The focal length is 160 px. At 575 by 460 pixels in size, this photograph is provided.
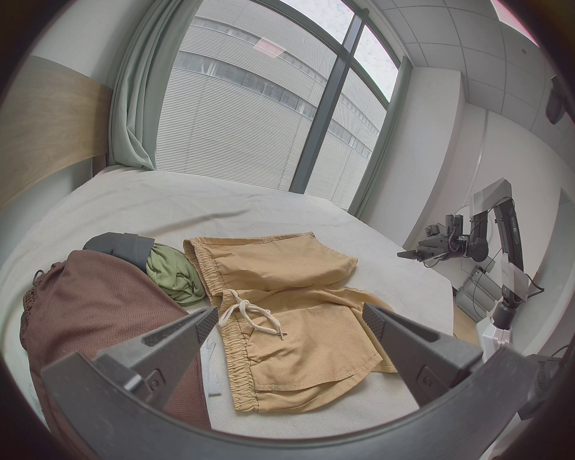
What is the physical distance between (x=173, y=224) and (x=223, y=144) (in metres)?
0.897

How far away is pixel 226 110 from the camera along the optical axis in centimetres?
89.1

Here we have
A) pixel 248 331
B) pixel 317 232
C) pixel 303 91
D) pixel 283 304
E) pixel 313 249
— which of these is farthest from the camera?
pixel 303 91

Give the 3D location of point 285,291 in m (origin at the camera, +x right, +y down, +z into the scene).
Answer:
(-0.003, 0.124, 0.304)

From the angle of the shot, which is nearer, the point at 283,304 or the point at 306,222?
the point at 283,304

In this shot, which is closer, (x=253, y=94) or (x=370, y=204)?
(x=253, y=94)

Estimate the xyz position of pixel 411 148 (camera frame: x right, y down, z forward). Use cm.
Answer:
(157.7, -104.0, 149.5)

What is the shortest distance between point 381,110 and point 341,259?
2354 millimetres

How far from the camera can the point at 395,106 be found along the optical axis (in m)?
1.441

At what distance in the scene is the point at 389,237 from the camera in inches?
70.44

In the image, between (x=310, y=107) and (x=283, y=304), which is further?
(x=310, y=107)

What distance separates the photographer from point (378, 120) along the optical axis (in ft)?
5.423

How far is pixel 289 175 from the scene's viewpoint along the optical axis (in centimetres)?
147.8

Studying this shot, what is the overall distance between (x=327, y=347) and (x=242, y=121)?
1.341 meters

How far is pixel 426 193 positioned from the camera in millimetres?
1444

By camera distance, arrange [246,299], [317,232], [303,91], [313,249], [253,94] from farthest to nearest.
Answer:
[303,91] > [253,94] > [317,232] > [313,249] > [246,299]

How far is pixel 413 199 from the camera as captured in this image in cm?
156.3

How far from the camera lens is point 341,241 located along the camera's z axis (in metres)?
0.711

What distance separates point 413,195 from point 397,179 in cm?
28.5

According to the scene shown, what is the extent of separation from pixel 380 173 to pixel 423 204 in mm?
687

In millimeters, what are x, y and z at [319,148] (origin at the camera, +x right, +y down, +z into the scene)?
(316, -801, 1383)

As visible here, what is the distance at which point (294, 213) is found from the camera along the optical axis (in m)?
0.842

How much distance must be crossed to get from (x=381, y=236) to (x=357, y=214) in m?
0.997
